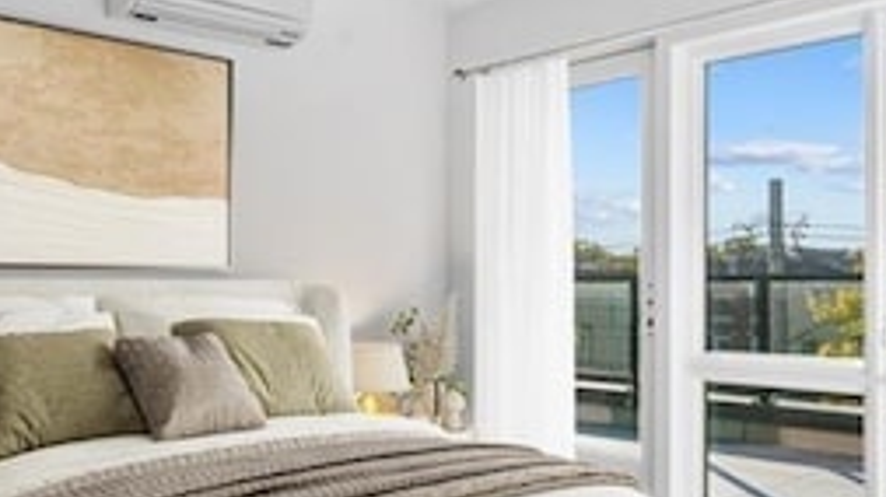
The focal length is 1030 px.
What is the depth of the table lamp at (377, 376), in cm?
430.5
